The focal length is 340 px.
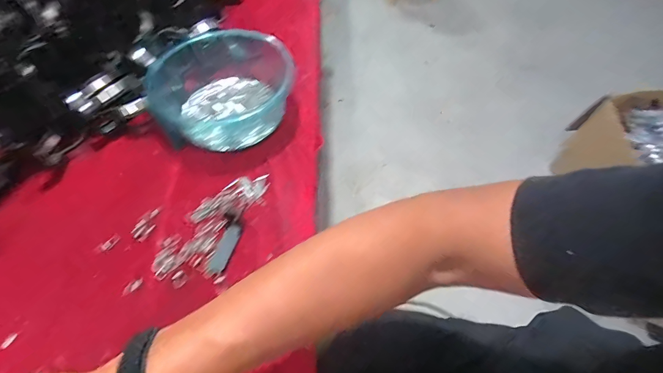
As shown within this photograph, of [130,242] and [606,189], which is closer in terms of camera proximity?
[606,189]

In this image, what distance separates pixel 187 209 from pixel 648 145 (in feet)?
4.529

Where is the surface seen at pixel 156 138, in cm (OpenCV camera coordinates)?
(-28.6, -7.9, 56.4)

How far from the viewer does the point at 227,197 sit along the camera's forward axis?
1.613ft

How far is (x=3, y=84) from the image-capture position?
0.529 metres

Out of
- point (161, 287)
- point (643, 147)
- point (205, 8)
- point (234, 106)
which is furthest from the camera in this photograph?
point (643, 147)

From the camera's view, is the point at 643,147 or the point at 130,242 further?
the point at 643,147

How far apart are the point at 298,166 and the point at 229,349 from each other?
31.9 centimetres

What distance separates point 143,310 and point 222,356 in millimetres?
241

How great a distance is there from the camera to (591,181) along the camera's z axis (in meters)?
0.227

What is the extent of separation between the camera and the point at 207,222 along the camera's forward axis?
0.464 meters

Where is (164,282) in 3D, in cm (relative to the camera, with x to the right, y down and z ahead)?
(-20.7, 11.9, 42.7)

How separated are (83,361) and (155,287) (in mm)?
100

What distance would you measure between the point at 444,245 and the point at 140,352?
21.6 cm

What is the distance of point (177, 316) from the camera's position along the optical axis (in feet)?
1.344

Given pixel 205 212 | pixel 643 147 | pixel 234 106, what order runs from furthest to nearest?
pixel 643 147
pixel 234 106
pixel 205 212

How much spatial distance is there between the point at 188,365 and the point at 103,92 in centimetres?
50.2

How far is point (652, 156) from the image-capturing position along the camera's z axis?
1.052 metres

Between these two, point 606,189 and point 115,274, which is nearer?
point 606,189

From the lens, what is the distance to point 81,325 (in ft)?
1.329

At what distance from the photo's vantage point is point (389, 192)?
1241mm

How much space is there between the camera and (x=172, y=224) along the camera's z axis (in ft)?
1.535

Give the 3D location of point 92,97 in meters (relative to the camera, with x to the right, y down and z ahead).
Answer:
(-0.374, -0.139, 0.537)
